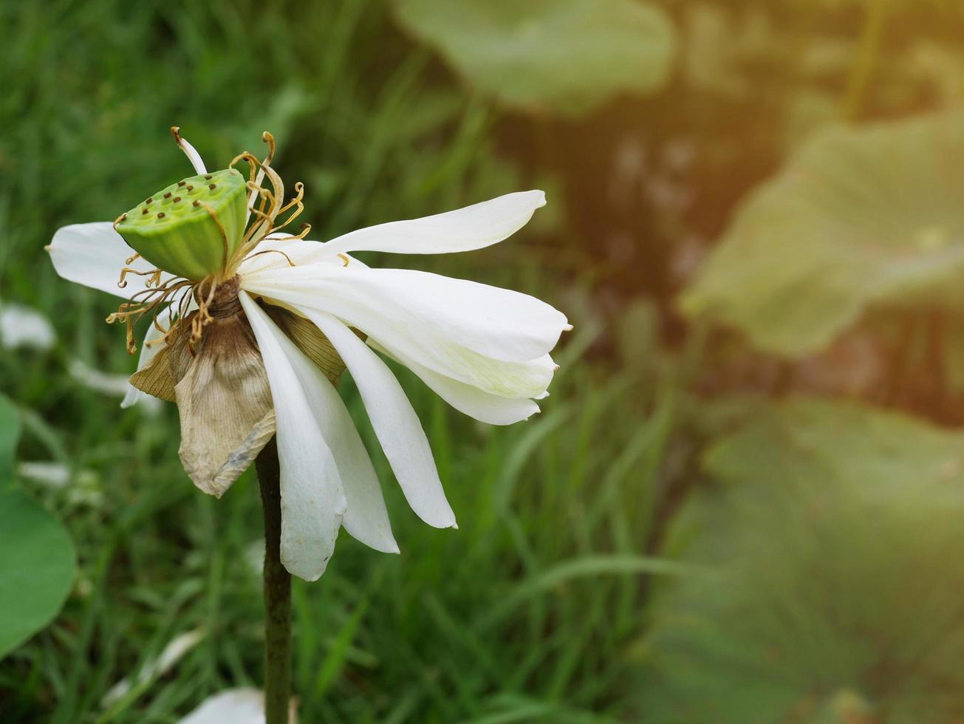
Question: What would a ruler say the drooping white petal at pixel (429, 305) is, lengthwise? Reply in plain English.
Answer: Roughly 0.094 meters at its longest.

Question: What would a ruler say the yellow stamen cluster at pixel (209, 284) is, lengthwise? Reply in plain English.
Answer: Roughly 0.073 meters at its longest.

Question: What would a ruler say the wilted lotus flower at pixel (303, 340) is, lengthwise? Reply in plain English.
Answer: Roughly 0.151 meters at its longest.

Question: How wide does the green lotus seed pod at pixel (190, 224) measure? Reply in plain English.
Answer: Approximately 0.036 meters.

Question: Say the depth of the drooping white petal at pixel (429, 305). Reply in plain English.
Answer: Looks like 0.423 meters.

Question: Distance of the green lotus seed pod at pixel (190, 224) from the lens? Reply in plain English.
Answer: 0.407 meters or so.

